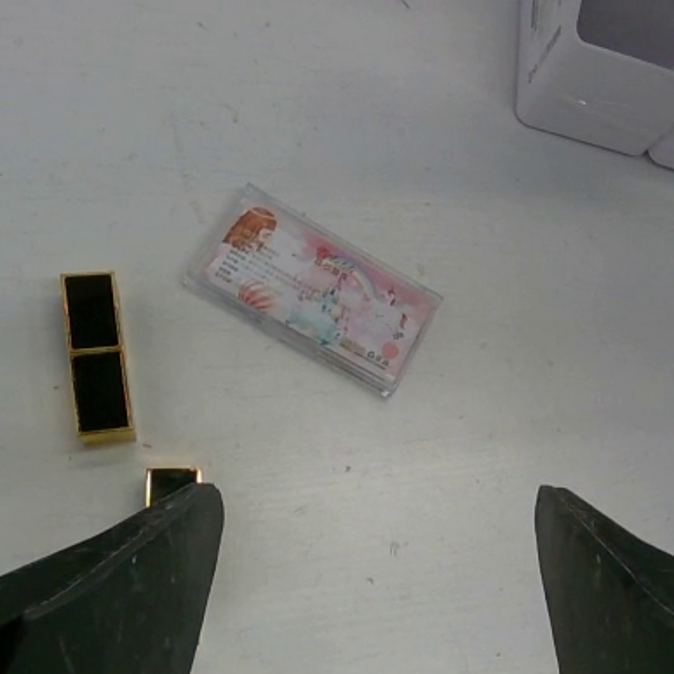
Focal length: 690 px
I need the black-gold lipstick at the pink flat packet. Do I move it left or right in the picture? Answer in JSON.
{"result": "right"}
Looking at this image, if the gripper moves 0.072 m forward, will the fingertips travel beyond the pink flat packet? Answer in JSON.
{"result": false}
